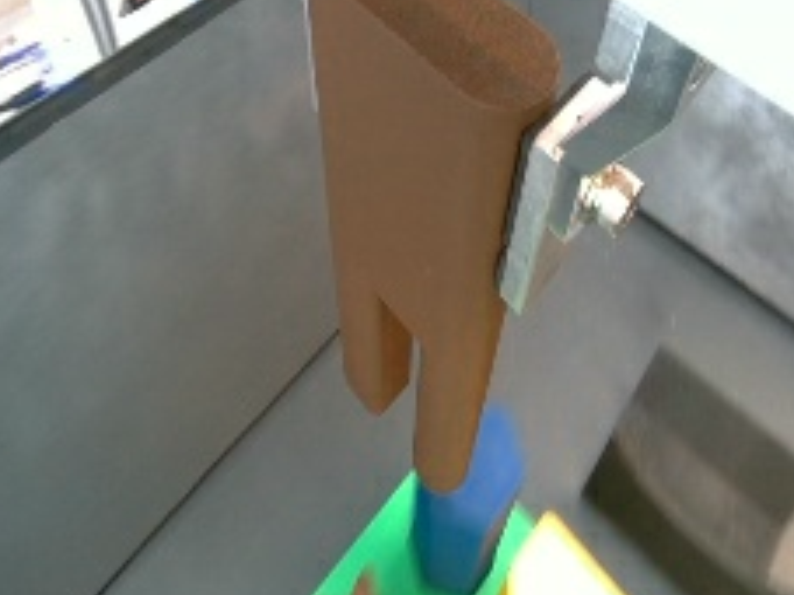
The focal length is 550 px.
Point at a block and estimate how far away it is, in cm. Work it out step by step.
Location: (456, 537)
Endpoints: (432, 586), (499, 406)
Apparent size = √((499 - 432)² + (586 - 406)²) = 192 px
Real size ≈ 9.9 cm
Distance = focal length × real size / apparent size = 550 × 9.9 / 192 = 28.4 cm
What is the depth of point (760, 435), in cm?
39.1
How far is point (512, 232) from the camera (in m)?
0.124
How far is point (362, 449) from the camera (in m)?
0.424
